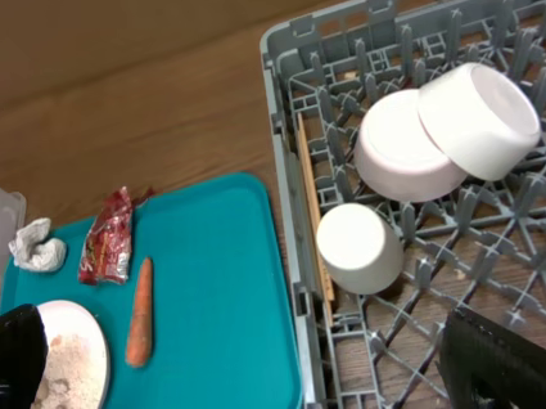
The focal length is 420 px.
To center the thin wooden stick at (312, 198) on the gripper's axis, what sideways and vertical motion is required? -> Right 3.2 inches, down 6.1 inches
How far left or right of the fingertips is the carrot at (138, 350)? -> Left 4.7 inches
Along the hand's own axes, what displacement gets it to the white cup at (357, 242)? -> Right 3.7 inches, down 4.7 inches, forward 8.5 inches
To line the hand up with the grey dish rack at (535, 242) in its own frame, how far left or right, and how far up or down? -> Right 11.0 inches, down 6.0 inches
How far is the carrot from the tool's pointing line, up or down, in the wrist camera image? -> Down 11.9 inches
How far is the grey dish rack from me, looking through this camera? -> 15.7 inches
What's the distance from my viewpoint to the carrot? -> 18.4 inches
